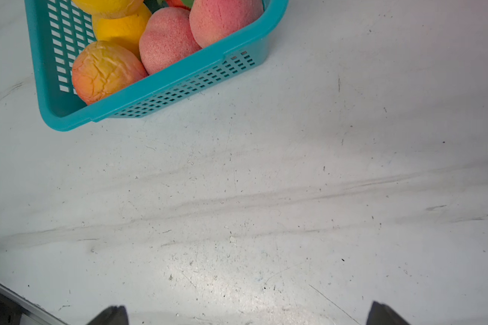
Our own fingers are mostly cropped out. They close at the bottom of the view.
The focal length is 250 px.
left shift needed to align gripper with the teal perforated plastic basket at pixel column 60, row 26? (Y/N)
Y.
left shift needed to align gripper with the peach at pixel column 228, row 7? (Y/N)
Y.
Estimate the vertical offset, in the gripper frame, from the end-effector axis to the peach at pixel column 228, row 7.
Up 11.4 centimetres.
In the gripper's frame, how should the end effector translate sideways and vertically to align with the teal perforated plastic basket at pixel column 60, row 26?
Left 21.8 centimetres, up 10.4 centimetres.
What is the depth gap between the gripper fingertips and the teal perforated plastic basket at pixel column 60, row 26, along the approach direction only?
26.8 centimetres.
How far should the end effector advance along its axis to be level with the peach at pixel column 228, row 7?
19.7 centimetres.
